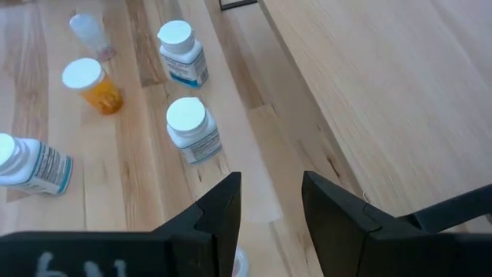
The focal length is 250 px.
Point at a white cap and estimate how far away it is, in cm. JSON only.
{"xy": [174, 35], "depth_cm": 29.3}
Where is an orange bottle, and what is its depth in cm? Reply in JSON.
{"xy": [84, 77], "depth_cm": 29.0}
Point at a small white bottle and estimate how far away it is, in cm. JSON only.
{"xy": [192, 126], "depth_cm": 24.2}
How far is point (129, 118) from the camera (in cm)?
34.2
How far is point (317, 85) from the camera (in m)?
0.185
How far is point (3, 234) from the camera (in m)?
0.279
